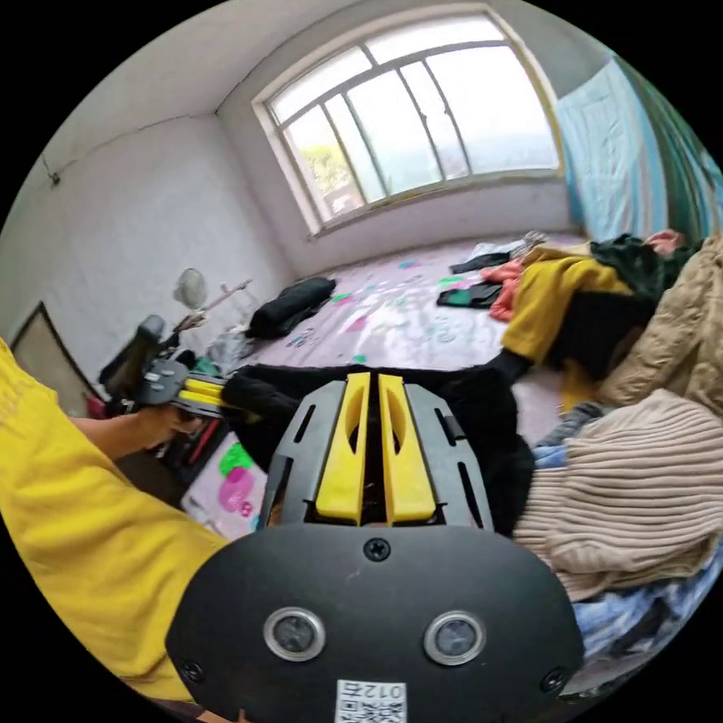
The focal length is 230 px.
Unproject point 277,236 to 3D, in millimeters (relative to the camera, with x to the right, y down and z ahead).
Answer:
(-1181, -1749, 2787)

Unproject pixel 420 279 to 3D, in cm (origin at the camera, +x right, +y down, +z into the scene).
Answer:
(36.3, -51.7, 134.6)

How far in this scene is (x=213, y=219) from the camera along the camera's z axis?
203.5 centimetres

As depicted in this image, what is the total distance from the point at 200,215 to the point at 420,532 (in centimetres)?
312.8

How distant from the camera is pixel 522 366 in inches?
20.87

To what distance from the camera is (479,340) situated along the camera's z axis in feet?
2.360

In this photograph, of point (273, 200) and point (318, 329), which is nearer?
point (318, 329)

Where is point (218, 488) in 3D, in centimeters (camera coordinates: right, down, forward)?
(-51.6, 44.1, 63.5)

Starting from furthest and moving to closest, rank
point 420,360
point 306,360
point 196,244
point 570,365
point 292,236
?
point 292,236 → point 196,244 → point 306,360 → point 420,360 → point 570,365

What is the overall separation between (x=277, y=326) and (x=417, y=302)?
93.7 centimetres

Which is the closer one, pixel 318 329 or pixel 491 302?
pixel 491 302

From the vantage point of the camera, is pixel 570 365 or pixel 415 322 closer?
pixel 570 365

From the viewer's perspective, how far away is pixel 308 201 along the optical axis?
243.2 cm

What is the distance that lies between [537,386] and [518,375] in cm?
6.4

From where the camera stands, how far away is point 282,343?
141.2 centimetres

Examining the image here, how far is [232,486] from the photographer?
0.624m

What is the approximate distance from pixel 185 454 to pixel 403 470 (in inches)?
44.26

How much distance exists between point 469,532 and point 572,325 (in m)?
0.621

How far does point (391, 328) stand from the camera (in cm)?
100.7

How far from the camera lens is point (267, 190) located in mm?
2340

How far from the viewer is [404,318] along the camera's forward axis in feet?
3.388

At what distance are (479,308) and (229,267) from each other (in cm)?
267.8

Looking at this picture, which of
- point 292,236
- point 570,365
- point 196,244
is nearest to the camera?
point 570,365
